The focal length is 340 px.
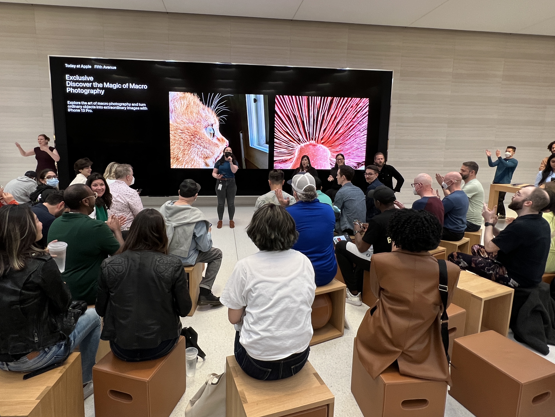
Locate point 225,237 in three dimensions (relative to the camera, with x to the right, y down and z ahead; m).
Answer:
(-0.81, 0.43, 5.12)

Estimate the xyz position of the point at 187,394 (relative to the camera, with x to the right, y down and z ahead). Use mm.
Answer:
(-589, 1182, 2181)

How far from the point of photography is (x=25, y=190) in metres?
3.26

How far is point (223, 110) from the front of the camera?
616 centimetres

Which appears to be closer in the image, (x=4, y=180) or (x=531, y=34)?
(x=4, y=180)

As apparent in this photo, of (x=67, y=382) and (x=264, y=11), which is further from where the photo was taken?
(x=264, y=11)

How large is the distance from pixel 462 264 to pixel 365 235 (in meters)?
1.02

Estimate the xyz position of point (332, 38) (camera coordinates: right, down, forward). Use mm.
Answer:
(1061, -3381, 6557)

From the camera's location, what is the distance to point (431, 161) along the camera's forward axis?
7504 millimetres

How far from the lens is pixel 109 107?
5.71m

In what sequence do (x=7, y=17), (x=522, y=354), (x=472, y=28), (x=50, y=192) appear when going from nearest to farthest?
(x=522, y=354) → (x=50, y=192) → (x=7, y=17) → (x=472, y=28)

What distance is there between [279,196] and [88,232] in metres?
2.20

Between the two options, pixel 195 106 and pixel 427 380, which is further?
pixel 195 106

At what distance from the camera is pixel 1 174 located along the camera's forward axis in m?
5.91

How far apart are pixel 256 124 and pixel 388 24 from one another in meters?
3.20

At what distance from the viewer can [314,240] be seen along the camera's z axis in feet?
8.70

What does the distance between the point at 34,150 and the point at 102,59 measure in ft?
6.58

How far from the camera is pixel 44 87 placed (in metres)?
5.71

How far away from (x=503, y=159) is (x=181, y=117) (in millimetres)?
6081

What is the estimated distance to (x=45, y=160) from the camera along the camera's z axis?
18.5 feet

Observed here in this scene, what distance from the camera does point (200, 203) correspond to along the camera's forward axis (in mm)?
6725

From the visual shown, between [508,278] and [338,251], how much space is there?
1405 millimetres

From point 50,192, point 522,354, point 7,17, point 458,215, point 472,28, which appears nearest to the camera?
point 522,354
